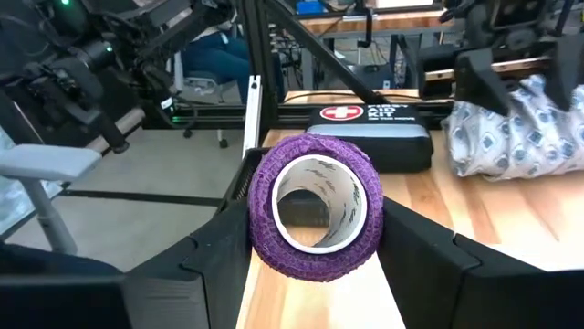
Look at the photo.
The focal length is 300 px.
The purple tape roll width in centimeters? Number only.

4.2

please estimate depth for the purple tape roll
Give it in centimeters. Number only.

8.8

